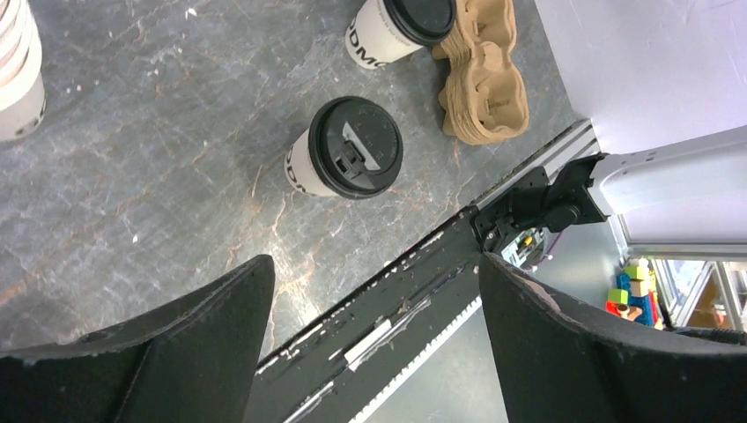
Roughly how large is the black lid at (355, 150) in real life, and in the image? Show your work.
Actual size ≈ 8.5 cm
Endpoints: (355, 97), (355, 198)
Apparent size = 198 − 97 = 101 px
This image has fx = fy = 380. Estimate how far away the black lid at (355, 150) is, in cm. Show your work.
Distance = focal length × actual size / apparent size = 380 × 8.5 / 101 = 32.0 cm
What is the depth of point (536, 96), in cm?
66.6
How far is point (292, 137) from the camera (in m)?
0.41
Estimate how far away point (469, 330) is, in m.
0.54
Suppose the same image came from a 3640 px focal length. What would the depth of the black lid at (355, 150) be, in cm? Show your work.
Distance = focal length × actual size / apparent size = 3640 × 8.5 / 101 = 306.3 cm
